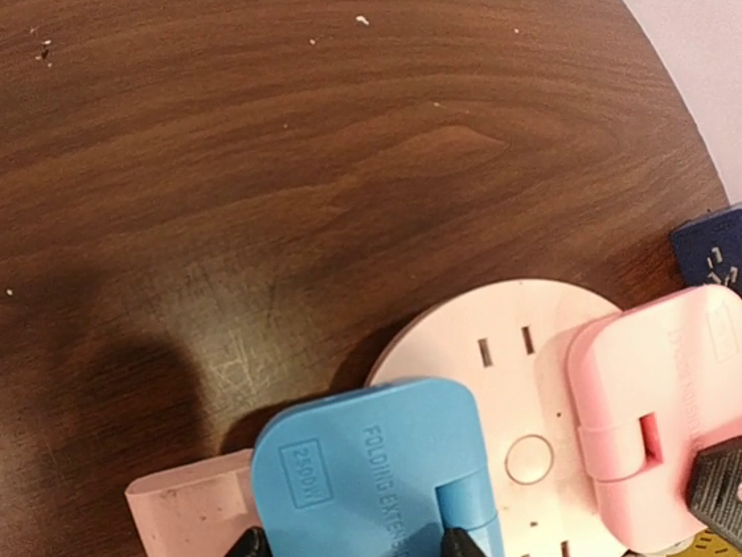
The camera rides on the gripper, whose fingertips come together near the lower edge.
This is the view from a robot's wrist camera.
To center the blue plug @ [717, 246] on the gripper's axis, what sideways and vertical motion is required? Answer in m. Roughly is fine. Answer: The in-plane displacement from the gripper axis to the blue plug @ [717, 246] amounts to 0.22 m right and 0.04 m up.
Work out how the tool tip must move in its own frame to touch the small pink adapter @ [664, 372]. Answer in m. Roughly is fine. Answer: Shift 0.08 m right, 0.04 m up and 0.02 m forward.
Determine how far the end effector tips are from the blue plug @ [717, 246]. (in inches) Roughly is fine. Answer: About 10 in.
